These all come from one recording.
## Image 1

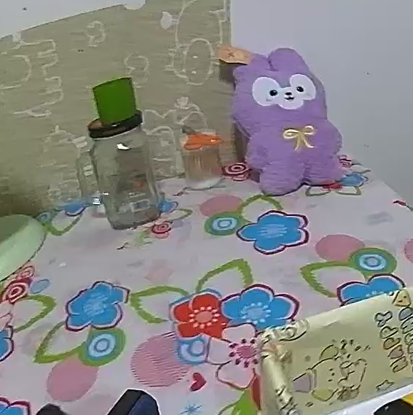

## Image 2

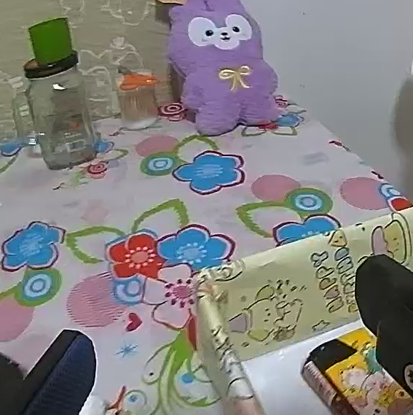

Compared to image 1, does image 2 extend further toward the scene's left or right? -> right
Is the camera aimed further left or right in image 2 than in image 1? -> right
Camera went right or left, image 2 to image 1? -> left
